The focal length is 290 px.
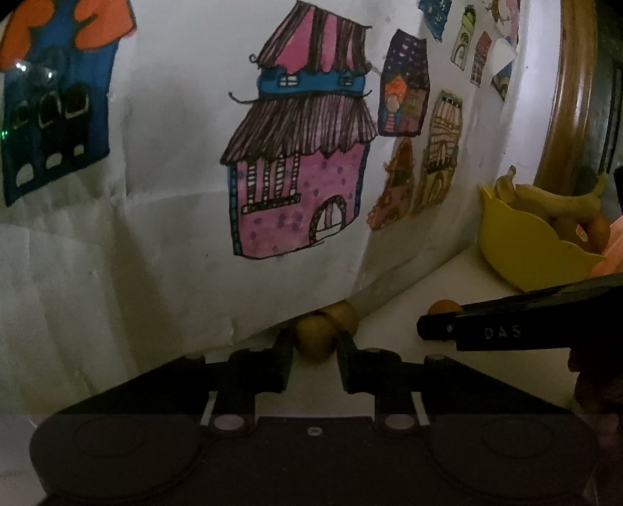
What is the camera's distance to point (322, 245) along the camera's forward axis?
0.148 meters

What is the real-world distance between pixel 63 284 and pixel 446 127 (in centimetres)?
25.4

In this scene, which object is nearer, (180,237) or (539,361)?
(180,237)

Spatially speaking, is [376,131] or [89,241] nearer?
[89,241]

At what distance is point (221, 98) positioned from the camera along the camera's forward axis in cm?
8.1

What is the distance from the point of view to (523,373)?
0.637 feet

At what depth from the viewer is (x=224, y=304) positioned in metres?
0.119

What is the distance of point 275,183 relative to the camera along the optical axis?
11.4cm

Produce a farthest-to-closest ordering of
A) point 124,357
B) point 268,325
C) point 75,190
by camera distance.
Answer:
1. point 268,325
2. point 124,357
3. point 75,190

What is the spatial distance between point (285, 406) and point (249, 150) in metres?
0.130

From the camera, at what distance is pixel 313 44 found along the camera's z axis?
0.293 feet

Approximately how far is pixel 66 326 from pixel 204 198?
0.217 feet

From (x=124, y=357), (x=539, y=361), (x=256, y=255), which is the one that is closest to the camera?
(x=124, y=357)

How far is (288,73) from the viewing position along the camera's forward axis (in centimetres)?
9.1

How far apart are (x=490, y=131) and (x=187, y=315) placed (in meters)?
0.390

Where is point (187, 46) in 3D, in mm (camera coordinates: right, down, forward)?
(-39, -68, 63)

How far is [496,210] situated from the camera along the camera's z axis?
30.1 cm

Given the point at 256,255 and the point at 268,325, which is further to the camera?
the point at 268,325

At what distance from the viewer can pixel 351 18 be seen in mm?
90

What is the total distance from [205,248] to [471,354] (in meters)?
0.217

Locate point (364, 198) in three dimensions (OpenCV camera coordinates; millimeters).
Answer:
(27, -38, 152)

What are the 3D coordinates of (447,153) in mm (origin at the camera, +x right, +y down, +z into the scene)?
(113, -98, 215)

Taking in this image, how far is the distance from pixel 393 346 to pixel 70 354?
199 millimetres
